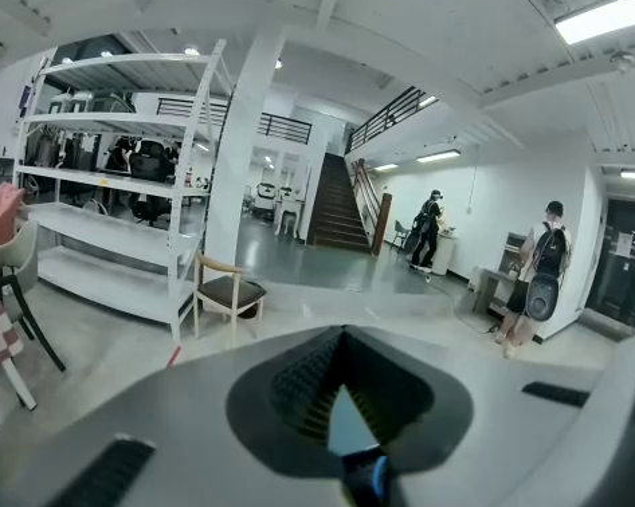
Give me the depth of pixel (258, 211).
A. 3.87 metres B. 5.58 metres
B
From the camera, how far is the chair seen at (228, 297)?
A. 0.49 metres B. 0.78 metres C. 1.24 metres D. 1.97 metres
C
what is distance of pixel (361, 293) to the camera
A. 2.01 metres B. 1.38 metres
A
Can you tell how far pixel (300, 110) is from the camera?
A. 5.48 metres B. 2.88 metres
A
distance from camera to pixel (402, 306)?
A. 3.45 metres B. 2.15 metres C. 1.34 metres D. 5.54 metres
B
